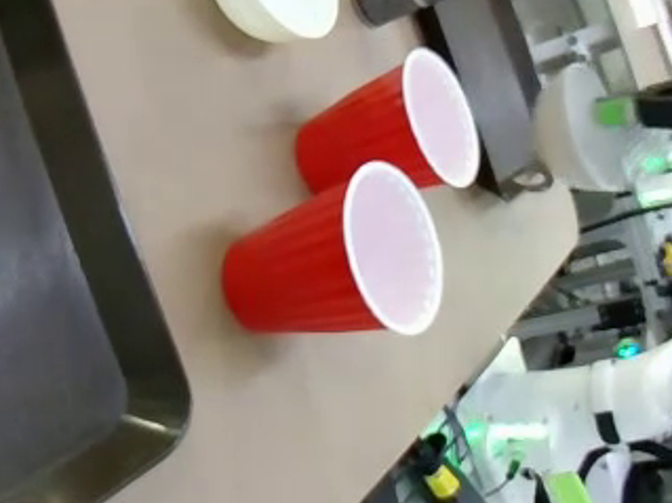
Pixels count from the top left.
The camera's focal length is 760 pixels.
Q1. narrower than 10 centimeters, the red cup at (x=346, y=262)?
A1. Yep.

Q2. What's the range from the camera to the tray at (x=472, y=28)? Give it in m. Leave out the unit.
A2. 0.882

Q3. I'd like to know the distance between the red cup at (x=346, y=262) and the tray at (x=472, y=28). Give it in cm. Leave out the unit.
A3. 58.4

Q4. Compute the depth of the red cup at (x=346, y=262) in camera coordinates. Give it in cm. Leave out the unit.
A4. 39.8

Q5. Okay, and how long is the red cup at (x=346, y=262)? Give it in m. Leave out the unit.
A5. 0.128

